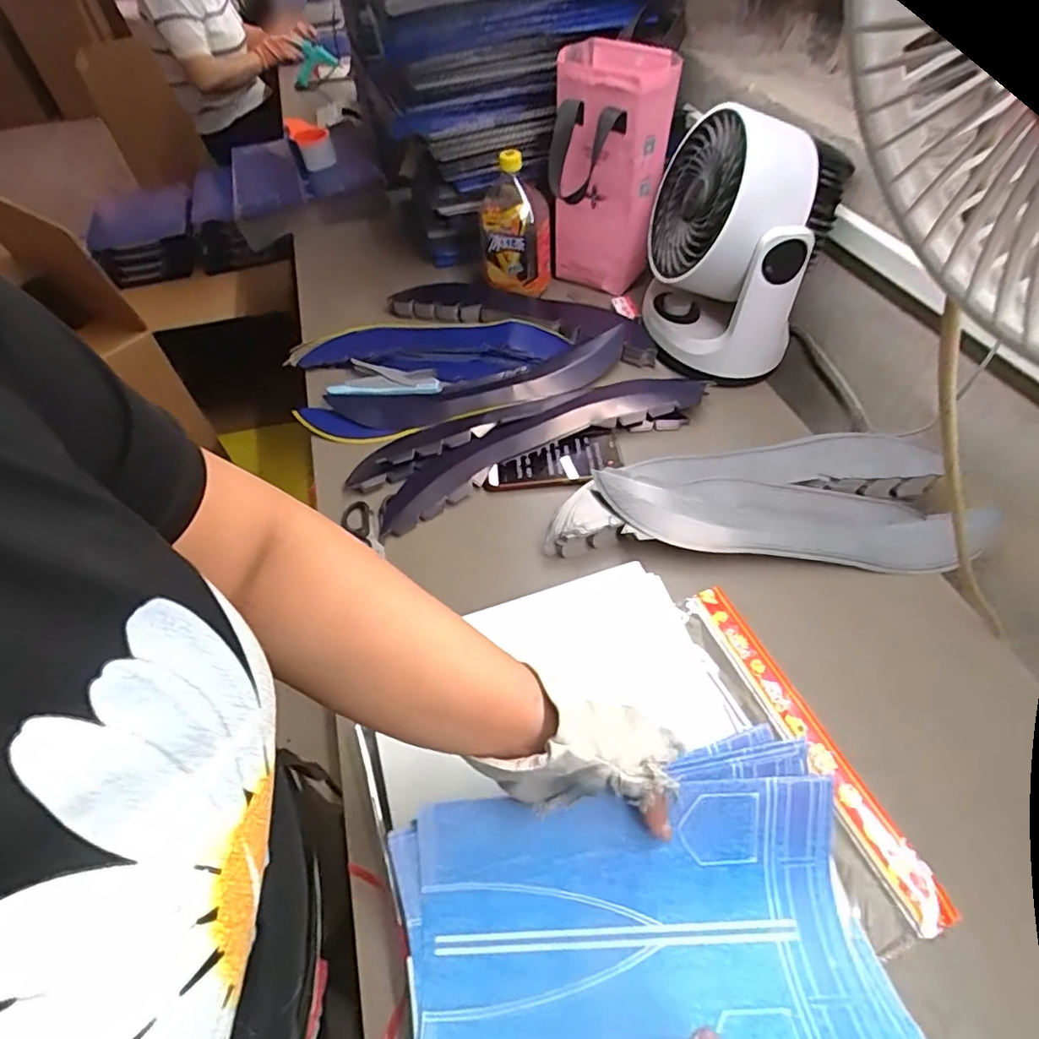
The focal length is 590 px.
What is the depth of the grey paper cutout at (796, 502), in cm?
63.5
